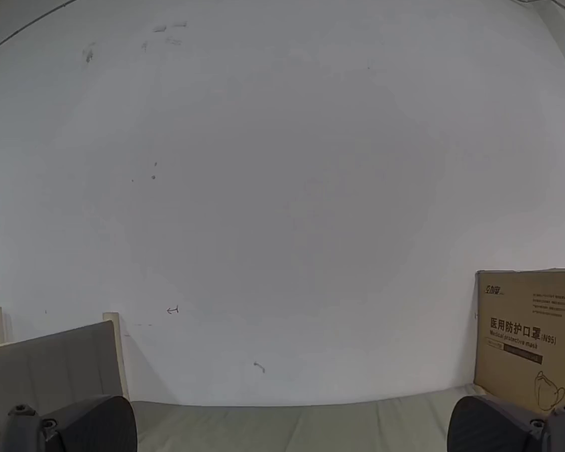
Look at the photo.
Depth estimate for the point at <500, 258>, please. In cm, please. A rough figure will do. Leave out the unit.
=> 102
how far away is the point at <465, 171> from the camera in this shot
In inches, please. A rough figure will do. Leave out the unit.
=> 43
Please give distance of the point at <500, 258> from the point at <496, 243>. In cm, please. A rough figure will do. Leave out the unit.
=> 7
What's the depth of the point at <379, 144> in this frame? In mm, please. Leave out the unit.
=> 1110
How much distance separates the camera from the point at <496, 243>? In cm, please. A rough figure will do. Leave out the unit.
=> 103
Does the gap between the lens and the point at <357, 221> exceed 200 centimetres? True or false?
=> False.
